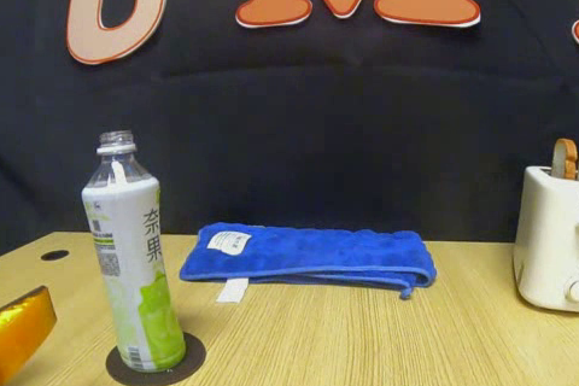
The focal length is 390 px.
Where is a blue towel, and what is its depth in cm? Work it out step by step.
Pixel: (310, 256)
Opposite edges: (189, 254), (434, 266)
Span in pixels = sqrt((434 - 189)^2 + (266 - 254)^2) = 245 px
Real span ≈ 36.5 cm
Depth = focal length * real span / span in pixels = 390 * 36.5 / 245 = 58.1 cm
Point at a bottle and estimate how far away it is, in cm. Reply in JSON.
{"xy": [123, 187], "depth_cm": 26.2}
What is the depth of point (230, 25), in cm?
53.2
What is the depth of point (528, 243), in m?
0.440
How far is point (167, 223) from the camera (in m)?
0.723
